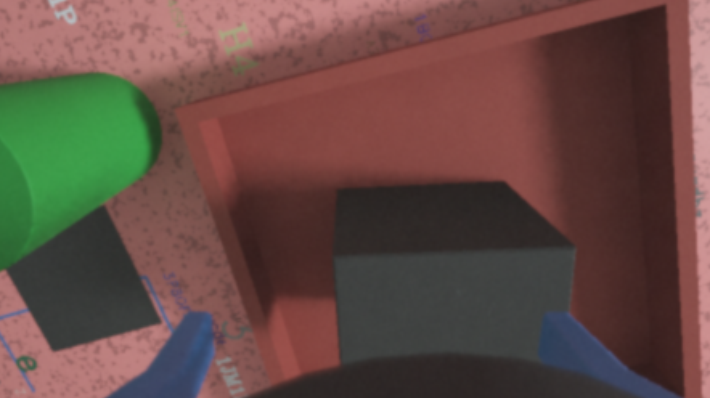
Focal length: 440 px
So how far is the spot at pixel (306, 304) from the box located at (445, 272)?
(A) 0.05 metres (B) 0.10 metres (C) 0.03 metres
B

Find the depth of the tray located at (466, 122).
(A) 0.89 metres (B) 0.19 metres (C) 0.41 metres (D) 1.93 metres
B

What's the distance from my viewpoint to the spot at pixel (707, 275)?
(A) 0.10 metres (B) 0.22 metres (C) 0.46 metres (D) 0.97 metres
B

checking depth order, the spot at pixel (306, 304) or the box located at (445, 272) nearer the camera?
(A) the box located at (445, 272) (B) the spot at pixel (306, 304)
A

What is the Euclidean distance between the tray located at (466, 122) and the spot at pixel (156, 21)?
(A) 0.14 metres (B) 0.08 metres
A

